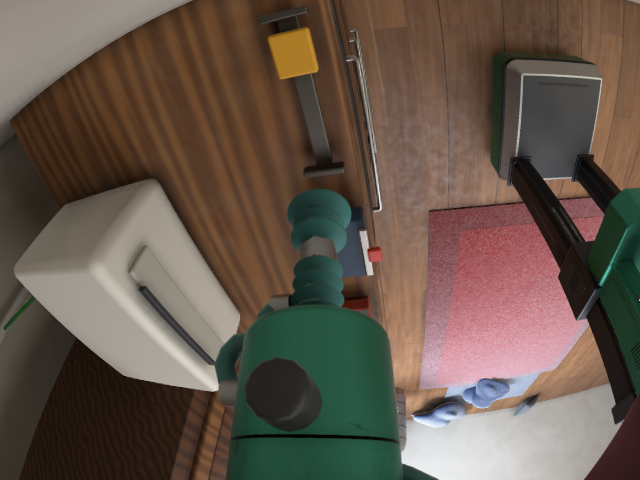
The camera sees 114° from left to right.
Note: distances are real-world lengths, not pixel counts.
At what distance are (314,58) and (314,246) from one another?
1.039 ft

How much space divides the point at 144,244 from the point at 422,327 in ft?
7.784

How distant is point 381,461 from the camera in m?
0.050

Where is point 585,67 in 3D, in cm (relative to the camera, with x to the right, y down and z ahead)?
(105.0, -68.2, 82.9)

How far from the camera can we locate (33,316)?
126.2 centimetres

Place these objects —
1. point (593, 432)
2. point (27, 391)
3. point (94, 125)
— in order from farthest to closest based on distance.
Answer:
point (593, 432), point (27, 391), point (94, 125)

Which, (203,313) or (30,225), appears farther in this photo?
(30,225)

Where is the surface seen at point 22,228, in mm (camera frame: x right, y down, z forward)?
(-1663, -64, 1249)

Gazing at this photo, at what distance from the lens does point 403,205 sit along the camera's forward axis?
1660mm

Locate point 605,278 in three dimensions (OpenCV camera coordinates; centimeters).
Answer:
(71.0, 9.6, 57.2)

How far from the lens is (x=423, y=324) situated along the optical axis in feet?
7.900

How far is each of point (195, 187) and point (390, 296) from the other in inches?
74.04

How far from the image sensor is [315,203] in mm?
116

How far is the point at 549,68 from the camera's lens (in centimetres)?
86.6

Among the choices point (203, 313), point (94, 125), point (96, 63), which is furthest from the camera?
point (203, 313)

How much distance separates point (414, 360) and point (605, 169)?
2.321 meters

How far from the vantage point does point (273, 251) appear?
0.611 metres

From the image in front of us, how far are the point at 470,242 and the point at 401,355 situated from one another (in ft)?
4.883

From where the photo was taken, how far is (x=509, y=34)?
3.226 ft

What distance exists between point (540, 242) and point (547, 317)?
1009 millimetres

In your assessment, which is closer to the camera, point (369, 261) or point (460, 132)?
point (369, 261)

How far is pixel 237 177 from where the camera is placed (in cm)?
50.2

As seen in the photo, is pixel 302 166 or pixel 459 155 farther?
pixel 459 155
